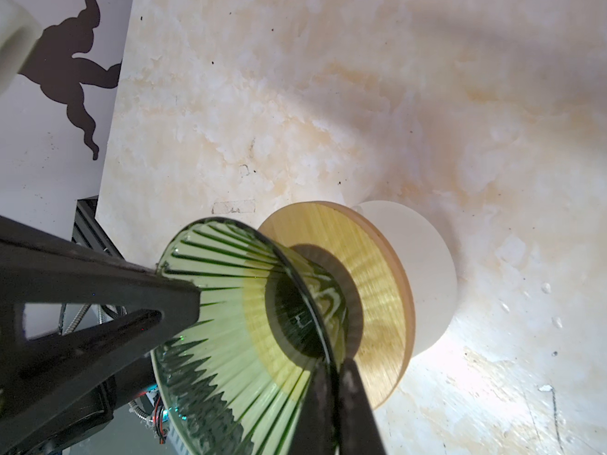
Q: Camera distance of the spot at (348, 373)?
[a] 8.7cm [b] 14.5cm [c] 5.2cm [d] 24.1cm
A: a
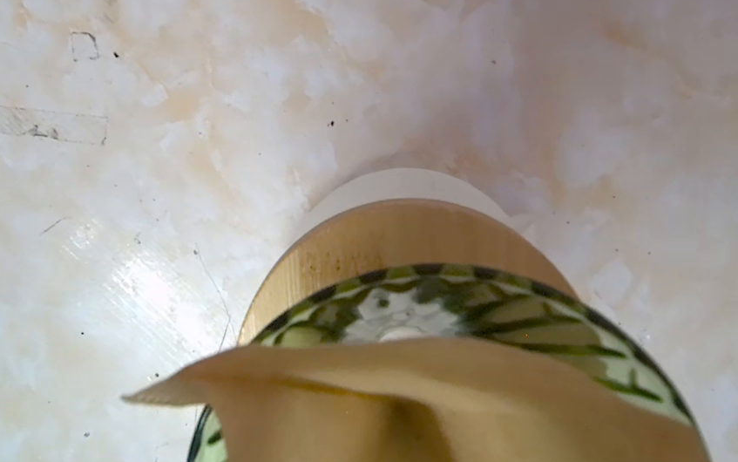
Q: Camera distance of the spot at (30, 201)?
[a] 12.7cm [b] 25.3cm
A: b
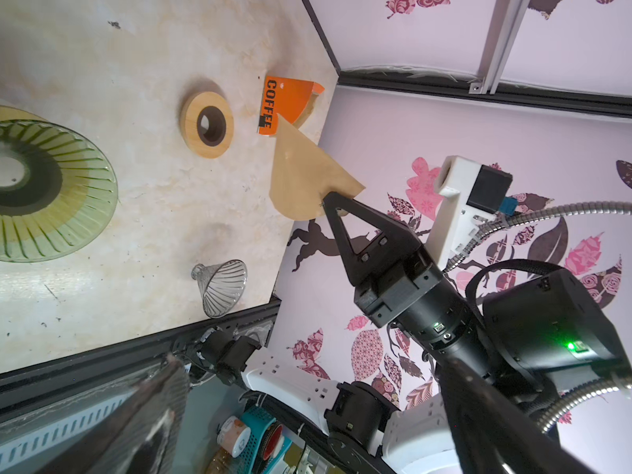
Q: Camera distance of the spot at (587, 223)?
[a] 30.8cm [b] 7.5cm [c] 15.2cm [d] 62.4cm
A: d
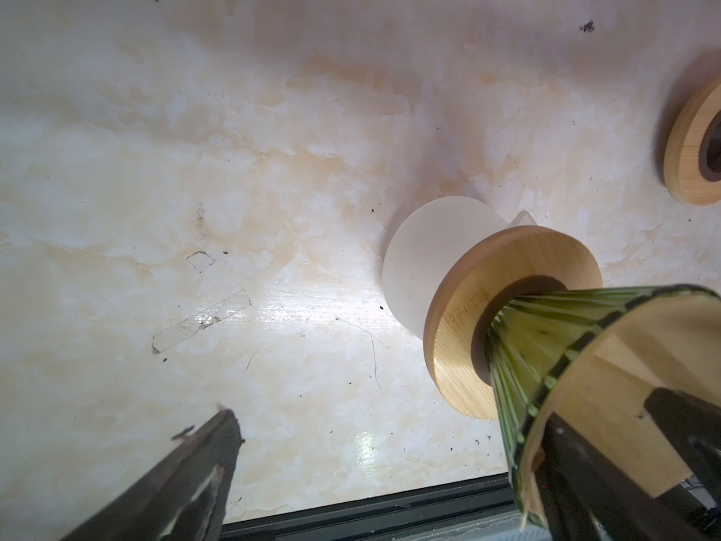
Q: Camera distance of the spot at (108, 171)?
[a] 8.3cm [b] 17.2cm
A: b
